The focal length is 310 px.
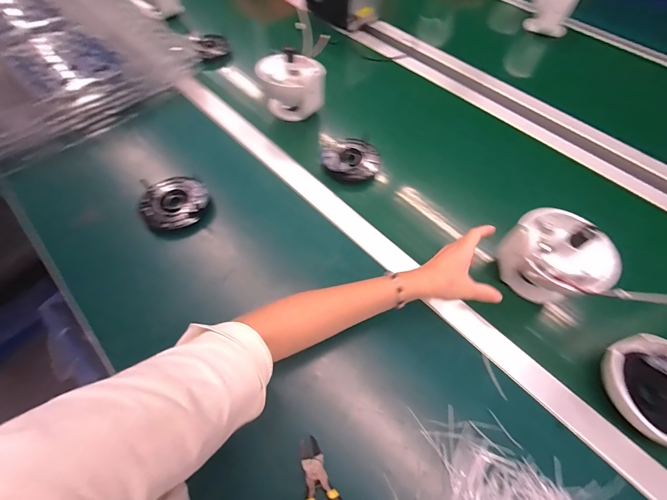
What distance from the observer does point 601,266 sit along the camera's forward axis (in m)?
0.391

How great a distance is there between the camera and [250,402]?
0.250 m

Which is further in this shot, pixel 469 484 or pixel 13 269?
pixel 13 269

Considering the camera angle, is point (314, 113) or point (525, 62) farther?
point (525, 62)

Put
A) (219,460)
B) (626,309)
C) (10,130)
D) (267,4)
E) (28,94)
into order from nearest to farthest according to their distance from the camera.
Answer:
(219,460) → (10,130) → (28,94) → (626,309) → (267,4)

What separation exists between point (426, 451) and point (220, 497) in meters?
0.215

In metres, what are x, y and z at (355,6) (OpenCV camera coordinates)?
(0.055, -0.613, 0.772)

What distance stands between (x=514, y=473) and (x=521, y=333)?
22.4cm

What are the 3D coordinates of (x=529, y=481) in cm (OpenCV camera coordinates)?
(20.6, 24.3, 32.3)

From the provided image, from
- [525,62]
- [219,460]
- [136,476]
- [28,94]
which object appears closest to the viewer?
[136,476]

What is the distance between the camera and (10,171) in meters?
0.513

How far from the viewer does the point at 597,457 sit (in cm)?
34.1

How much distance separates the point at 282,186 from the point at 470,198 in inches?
29.49

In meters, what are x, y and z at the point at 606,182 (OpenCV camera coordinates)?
(0.669, -0.166, 0.755)

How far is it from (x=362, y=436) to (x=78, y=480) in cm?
27.6

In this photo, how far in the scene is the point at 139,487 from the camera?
0.507ft

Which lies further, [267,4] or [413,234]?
[267,4]

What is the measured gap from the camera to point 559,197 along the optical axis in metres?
0.852

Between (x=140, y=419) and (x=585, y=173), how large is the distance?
1.027 m

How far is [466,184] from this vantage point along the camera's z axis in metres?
1.027

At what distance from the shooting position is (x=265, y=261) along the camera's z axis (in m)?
0.468

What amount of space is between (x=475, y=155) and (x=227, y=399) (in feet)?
3.349

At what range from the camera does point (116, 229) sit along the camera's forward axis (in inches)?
19.74
